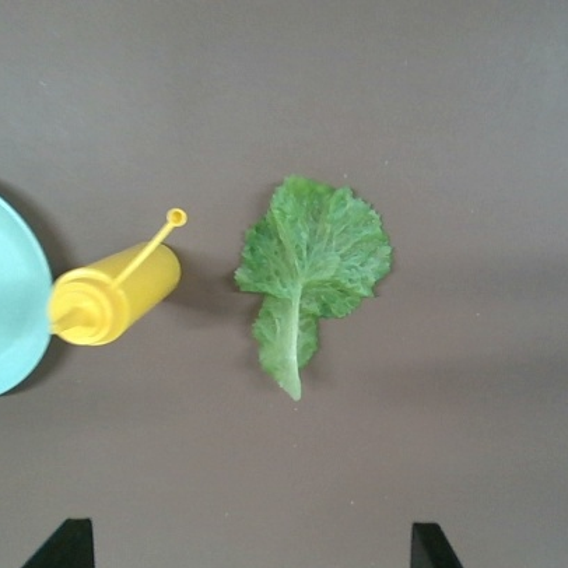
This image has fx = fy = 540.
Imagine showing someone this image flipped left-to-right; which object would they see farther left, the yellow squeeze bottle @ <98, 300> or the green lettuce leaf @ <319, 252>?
The green lettuce leaf
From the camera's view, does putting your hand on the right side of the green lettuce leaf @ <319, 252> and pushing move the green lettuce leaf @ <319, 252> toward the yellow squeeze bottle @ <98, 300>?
Yes
